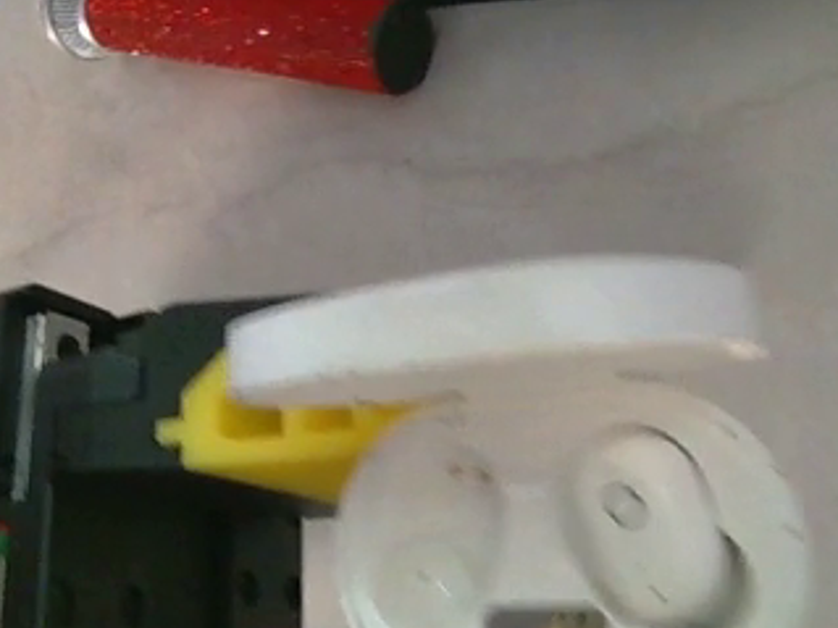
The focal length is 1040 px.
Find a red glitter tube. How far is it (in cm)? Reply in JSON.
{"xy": [350, 40], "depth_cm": 39.7}
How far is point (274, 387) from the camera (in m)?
0.11
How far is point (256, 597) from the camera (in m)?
0.19
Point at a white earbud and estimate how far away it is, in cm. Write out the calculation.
Pixel: (642, 503)
Endpoints: (604, 440), (697, 626)
Span in pixels = √((697 − 604)² + (626 − 440)²) = 208 px
Real span ≈ 2.2 cm
Distance from the camera = focal length × real span / span in pixels = 1040 × 2.2 / 208 = 11.0 cm
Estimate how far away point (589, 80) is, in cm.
37.5
